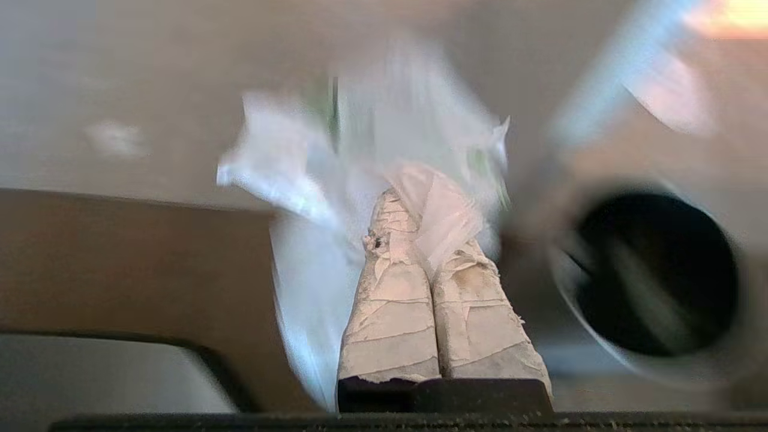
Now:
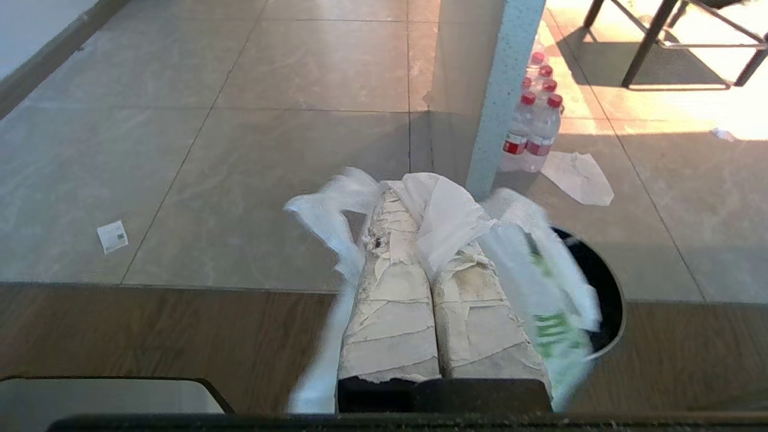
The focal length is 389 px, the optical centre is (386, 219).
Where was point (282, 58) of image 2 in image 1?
out of view
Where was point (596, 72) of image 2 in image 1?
out of view
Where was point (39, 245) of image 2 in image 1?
[35, 152]
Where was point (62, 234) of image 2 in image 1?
[58, 139]
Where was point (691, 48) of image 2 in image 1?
out of view
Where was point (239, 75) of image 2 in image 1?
out of view
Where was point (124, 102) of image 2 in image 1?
out of view
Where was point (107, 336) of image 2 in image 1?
[127, 261]
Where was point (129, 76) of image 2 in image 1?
out of view
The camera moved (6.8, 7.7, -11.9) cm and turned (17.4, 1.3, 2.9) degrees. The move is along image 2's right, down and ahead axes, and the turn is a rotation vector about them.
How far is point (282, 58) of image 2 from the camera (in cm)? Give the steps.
Same point in image 1: out of view, so can't triangulate
Estimated depth ≈ 139.8 cm
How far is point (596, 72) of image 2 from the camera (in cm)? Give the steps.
Same point in image 1: out of view, so can't triangulate
Estimated depth ≈ 139.5 cm
